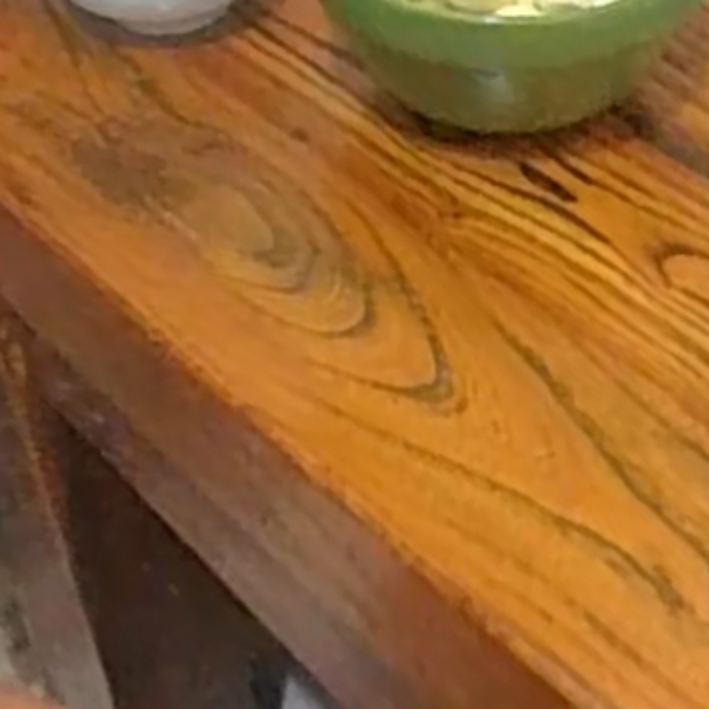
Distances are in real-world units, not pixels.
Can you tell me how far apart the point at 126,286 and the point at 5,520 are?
1.910 ft

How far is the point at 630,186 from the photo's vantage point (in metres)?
0.523

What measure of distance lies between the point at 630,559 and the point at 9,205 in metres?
0.261

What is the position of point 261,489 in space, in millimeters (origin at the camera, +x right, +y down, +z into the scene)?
(-30, 43, 483)

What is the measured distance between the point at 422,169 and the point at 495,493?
5.86 inches

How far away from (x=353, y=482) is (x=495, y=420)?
0.048m

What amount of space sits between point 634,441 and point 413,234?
4.59 inches

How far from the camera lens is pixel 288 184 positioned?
533 millimetres

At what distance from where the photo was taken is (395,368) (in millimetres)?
467

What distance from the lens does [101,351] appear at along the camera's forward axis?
53.3 centimetres

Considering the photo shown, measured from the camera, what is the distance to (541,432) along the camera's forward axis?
44.4cm

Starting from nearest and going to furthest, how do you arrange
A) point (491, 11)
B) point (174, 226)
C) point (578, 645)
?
point (578, 645) < point (491, 11) < point (174, 226)

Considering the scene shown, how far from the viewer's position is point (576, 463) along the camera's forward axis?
434 millimetres

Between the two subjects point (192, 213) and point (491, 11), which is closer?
point (491, 11)

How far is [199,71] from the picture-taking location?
576 millimetres

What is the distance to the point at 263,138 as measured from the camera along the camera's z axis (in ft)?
1.810

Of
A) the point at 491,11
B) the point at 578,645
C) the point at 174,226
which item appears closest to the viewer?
the point at 578,645

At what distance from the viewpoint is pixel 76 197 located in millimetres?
532

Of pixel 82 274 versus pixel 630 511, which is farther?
pixel 82 274

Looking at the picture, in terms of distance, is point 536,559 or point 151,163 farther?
point 151,163

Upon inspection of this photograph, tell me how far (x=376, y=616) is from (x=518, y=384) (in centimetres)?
8.5

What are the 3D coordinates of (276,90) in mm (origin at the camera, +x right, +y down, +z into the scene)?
(-31, -104, 567)

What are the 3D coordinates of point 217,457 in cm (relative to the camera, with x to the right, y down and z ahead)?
(-4.6, 3.4, 49.6)
